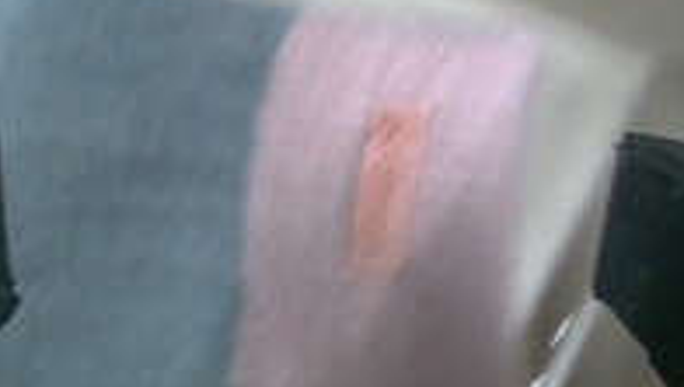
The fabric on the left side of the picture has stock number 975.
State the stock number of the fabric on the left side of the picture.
975
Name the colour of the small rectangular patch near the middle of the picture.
The small rectangular patch is orange.
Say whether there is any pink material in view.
Yes, there is.
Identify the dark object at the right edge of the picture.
It is a black finger of the gripper.
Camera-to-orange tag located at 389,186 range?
About 179 mm.
